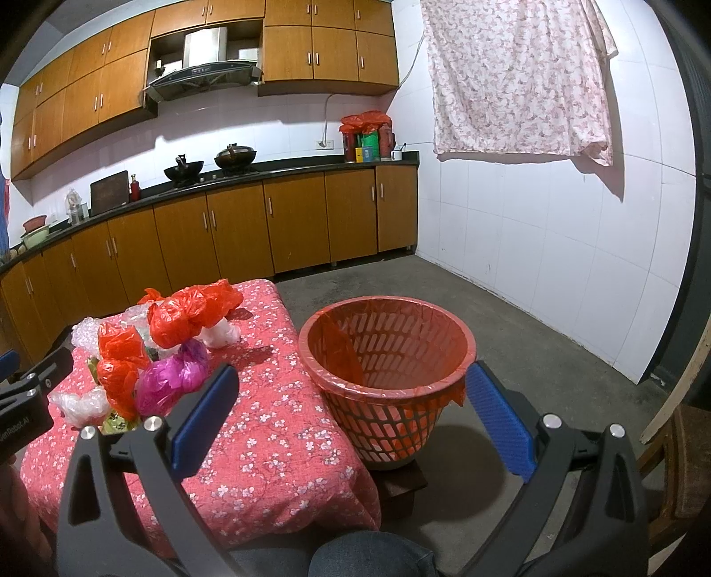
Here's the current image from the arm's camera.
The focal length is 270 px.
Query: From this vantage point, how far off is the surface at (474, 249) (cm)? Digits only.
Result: 159.9
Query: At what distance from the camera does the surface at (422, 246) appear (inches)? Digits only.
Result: 84.2
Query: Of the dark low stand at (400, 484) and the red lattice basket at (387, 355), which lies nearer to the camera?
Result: dark low stand
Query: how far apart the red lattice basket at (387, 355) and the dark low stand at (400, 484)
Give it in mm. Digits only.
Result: 281
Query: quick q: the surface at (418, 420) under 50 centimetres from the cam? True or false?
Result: true
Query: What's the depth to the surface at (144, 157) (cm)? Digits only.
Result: 154.0
